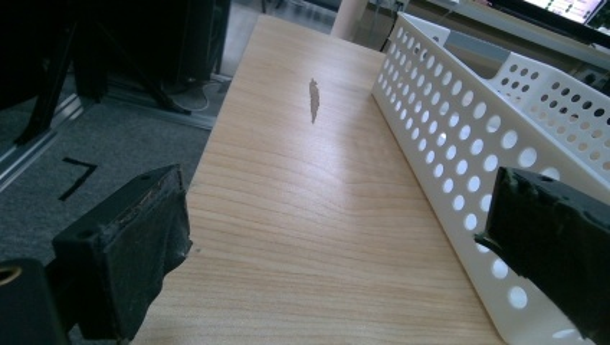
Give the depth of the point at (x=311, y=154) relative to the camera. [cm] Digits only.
21.7
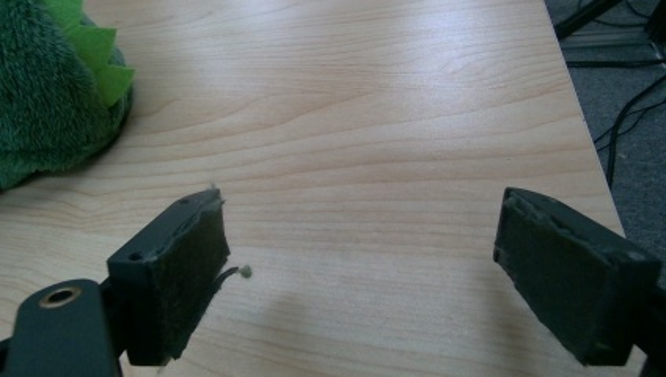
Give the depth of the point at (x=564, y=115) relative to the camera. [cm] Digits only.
13.9
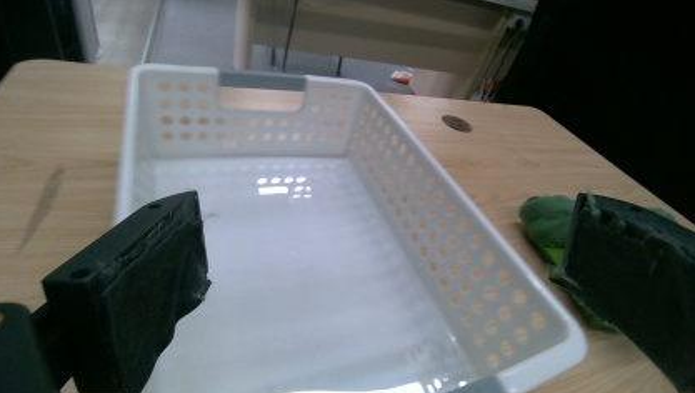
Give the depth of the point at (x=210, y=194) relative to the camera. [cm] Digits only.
30.9
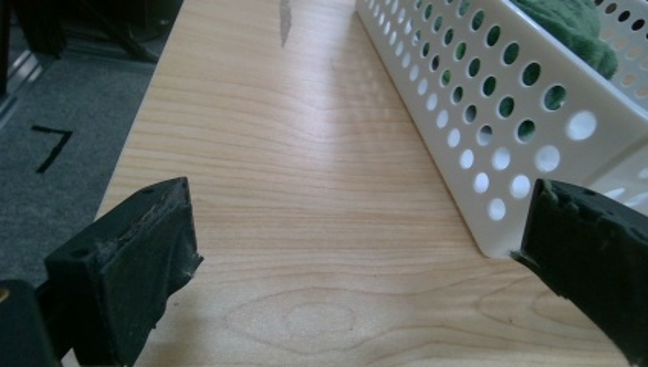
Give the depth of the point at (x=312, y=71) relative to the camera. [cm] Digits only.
21.9
